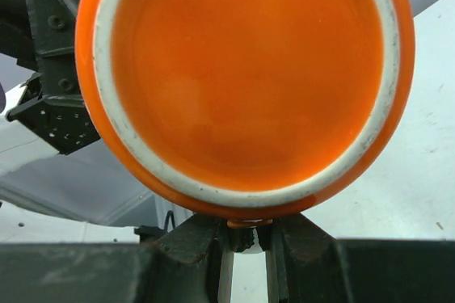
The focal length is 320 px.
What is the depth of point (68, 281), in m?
0.031
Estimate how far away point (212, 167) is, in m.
0.094
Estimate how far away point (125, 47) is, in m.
0.083
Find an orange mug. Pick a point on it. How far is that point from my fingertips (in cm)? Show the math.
Where the fingertips would meet: pixel (250, 190), depth ≈ 14.9 cm
Orange mug: pixel (245, 82), depth ≈ 9.1 cm
Ahead = object depth − fingertip depth = 9.1 − 14.9 = -5.8 cm
Right of the fingertips ≈ 0.0 cm
Down from the fingertips ≈ -3.8 cm
Distance = √(ahead² + right² + down²) = √((-5.8)² + 0.0² + (-3.8)²) = 6.9 cm
